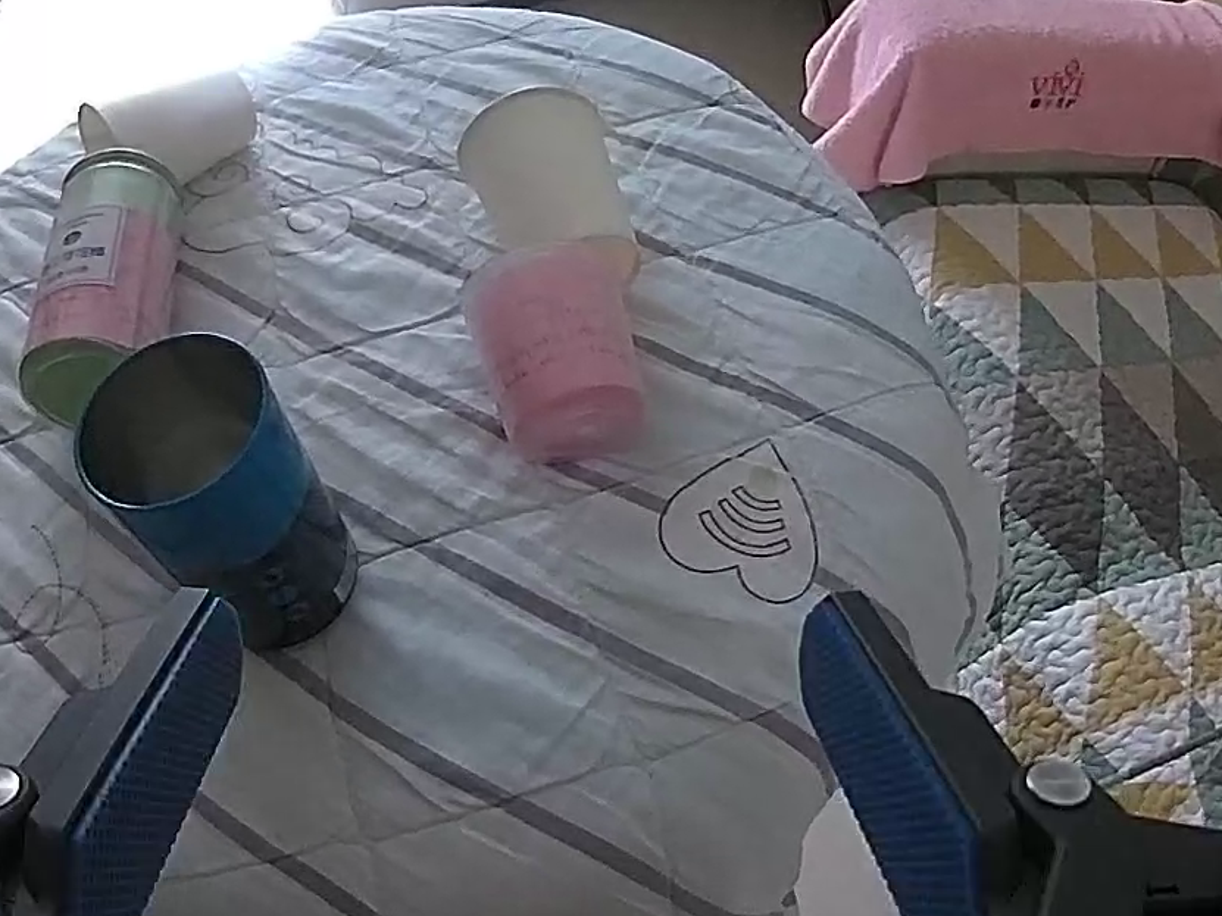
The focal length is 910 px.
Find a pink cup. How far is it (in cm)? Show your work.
Location: (544, 310)
Edge pixels: (536, 248), (571, 457)
Span in the image = √((571 − 536)² + (457 − 248)²) = 212 px
Actual span ≈ 8.2 cm
Distance = focal length × actual span / span in the image = 910 × 8.2 / 212 = 35.2 cm
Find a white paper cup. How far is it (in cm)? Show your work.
Location: (536, 158)
Edge pixels: (485, 209), (615, 172)
Span in the image = √((615 − 485)² + (209 − 172)²) = 135 px
Actual span ≈ 6.3 cm
Distance = focal length × actual span / span in the image = 910 × 6.3 / 135 = 42.5 cm
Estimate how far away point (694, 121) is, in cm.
49.6
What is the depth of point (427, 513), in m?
0.35
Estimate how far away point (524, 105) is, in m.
0.41
